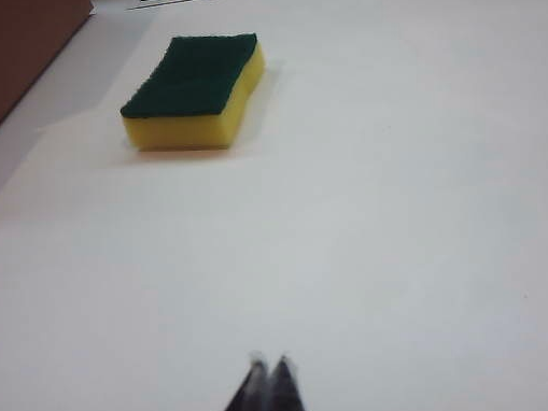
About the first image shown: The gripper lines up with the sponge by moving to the left.
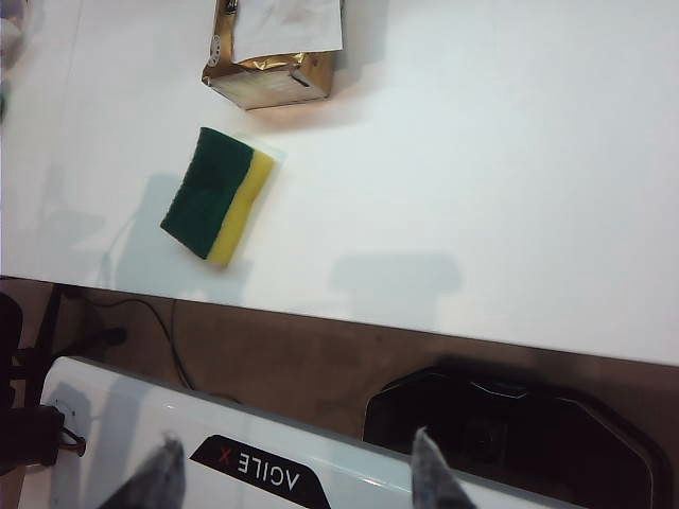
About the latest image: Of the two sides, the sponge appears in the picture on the left.
